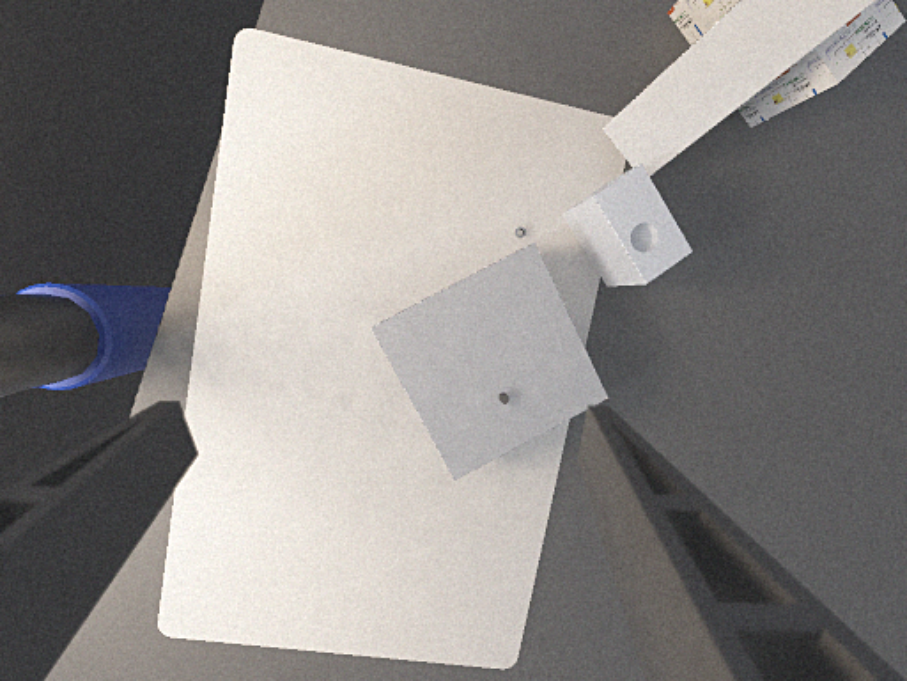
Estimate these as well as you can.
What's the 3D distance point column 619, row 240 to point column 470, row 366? roughly 154mm
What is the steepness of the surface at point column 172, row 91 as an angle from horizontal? roughly 90°
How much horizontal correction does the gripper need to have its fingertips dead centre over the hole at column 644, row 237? roughly 202mm
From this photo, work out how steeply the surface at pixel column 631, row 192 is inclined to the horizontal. roughly 0°
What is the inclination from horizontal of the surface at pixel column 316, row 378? roughly 0°
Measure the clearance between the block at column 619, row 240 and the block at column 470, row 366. roughly 52mm
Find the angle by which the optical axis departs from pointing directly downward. roughly 8°
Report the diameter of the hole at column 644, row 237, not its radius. roughly 23mm
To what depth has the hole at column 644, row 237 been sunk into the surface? roughly 8mm
